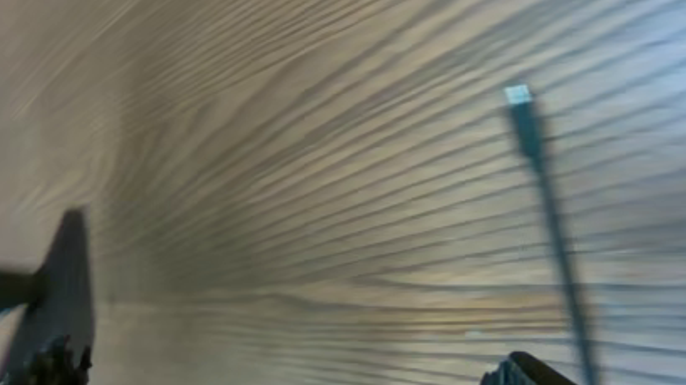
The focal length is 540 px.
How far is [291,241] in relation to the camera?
1.012 ft

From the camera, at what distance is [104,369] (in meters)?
0.477

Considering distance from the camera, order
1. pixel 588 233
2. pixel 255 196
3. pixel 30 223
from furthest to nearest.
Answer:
pixel 30 223
pixel 255 196
pixel 588 233

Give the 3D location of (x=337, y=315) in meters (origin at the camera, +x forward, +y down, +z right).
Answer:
(0.294, 0.066, -0.004)

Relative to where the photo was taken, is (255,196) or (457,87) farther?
(255,196)

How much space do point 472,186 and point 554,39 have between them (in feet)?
0.218

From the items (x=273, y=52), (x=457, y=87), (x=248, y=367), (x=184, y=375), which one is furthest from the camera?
(x=184, y=375)

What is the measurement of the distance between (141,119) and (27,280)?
231mm

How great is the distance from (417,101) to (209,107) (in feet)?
0.491

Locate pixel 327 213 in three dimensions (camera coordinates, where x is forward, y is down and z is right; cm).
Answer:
(29.0, 1.1, -0.9)

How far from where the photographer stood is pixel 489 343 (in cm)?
24.2

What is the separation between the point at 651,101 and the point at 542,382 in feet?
0.472

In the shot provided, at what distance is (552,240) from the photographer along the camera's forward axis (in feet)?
0.721

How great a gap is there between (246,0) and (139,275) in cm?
23.3

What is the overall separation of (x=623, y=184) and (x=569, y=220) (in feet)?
0.075

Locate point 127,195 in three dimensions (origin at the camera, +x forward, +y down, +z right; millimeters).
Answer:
(416, 2, -170)

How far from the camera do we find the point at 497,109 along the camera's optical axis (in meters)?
0.226

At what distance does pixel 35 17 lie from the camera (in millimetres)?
486

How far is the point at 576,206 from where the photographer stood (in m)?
0.212

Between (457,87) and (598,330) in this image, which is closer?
(598,330)

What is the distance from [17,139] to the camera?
54.5 cm

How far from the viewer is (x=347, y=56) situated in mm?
269

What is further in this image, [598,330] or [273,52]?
[273,52]
